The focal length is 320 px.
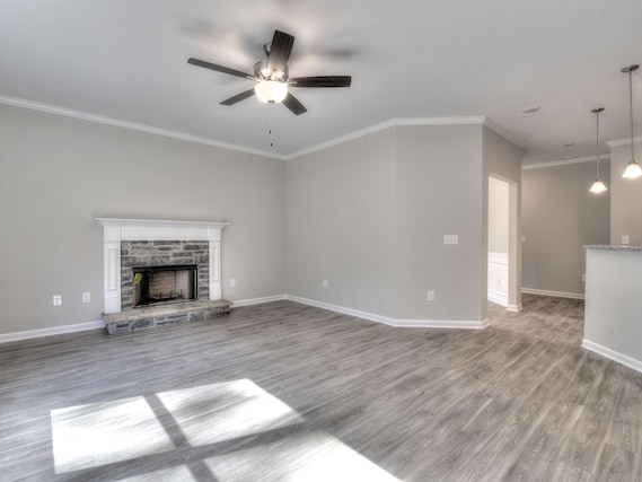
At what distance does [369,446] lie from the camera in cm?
188

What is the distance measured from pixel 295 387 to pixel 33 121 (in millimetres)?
4346

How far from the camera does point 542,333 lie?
13.9ft

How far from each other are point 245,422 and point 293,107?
273 centimetres

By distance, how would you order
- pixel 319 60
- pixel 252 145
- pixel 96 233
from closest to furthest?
1. pixel 319 60
2. pixel 96 233
3. pixel 252 145

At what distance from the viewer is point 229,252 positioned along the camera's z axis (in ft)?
17.9

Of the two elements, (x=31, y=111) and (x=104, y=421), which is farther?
(x=31, y=111)

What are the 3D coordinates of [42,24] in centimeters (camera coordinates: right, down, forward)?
(-212, -165, 234)

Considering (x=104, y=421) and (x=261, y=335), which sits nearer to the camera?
(x=104, y=421)

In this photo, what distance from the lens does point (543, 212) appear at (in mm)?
6944

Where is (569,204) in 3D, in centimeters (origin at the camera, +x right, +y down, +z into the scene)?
(495, -72, 662)

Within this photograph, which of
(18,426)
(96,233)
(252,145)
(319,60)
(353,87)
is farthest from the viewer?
(252,145)

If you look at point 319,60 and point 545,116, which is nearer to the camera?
point 319,60

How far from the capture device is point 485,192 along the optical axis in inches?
174

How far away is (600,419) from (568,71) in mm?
2989

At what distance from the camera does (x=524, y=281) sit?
7.20 metres

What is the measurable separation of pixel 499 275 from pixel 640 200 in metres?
2.24

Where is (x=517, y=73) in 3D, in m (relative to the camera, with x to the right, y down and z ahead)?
(1.89, -1.62, 3.18)

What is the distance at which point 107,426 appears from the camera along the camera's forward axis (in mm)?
1999

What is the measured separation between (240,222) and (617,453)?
16.7 feet

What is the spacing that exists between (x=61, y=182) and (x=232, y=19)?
3169 millimetres

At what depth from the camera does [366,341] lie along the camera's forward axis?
12.4ft

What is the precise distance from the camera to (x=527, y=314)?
5.23m
